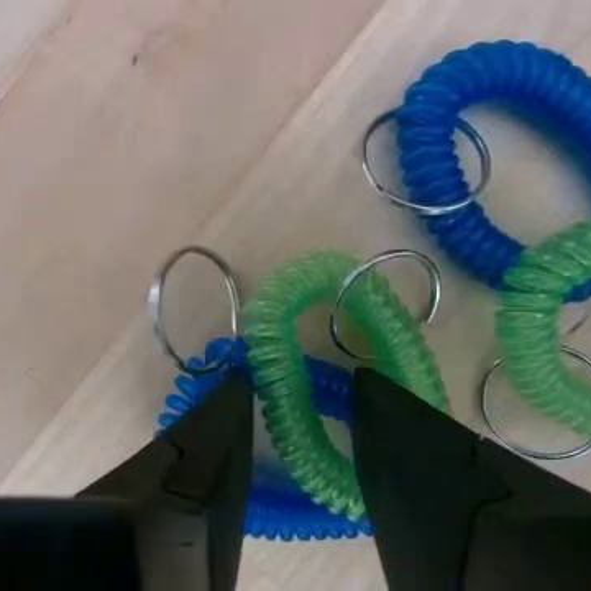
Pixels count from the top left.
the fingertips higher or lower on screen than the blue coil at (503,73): Lower.
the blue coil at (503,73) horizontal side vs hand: Right.
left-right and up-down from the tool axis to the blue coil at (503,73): Right 40 millimetres, then up 62 millimetres.
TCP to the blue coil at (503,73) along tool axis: 10 millimetres.
